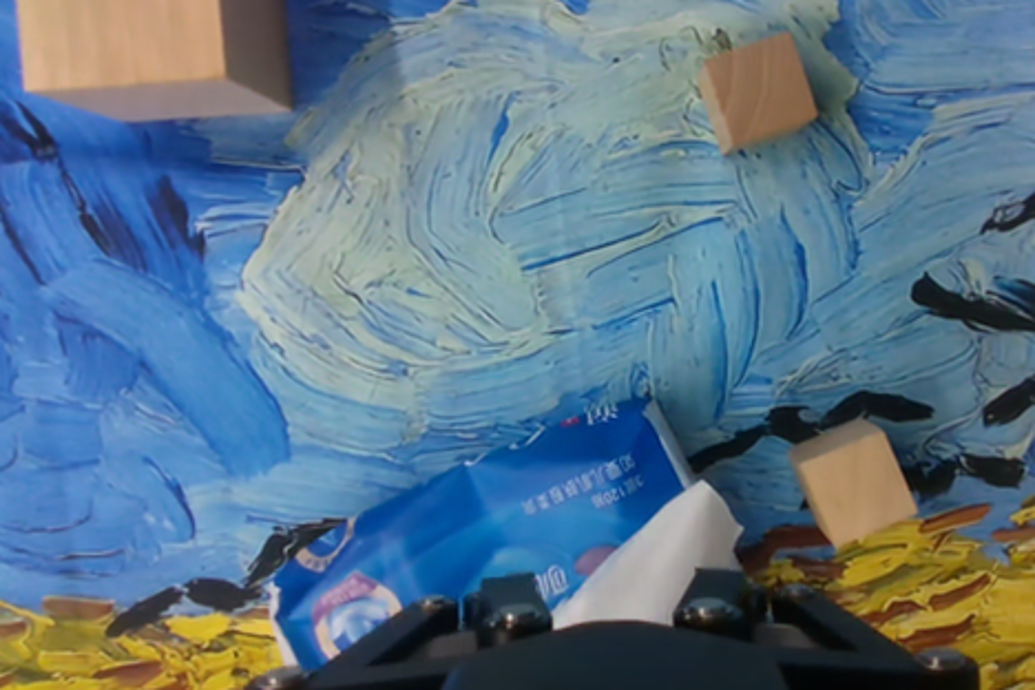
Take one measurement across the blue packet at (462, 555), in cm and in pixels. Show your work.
Physical span ≈ 13.7 cm
Endpoints: (282, 635), (683, 459)
Span in the image = √((683 − 282)² + (635 − 459)²) = 438 px
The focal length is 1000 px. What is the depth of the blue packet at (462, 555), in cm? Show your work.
Distance = focal length × physical span ÷ span in the image = 1000 × 13.7 ÷ 438 = 31.3 cm
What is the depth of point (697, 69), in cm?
35.0
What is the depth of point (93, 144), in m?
0.34
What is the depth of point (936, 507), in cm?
35.6
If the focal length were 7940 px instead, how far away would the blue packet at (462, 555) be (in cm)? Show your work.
Distance = focal length × physical span ÷ span in the image = 7940 × 13.7 ÷ 438 = 248.4 cm
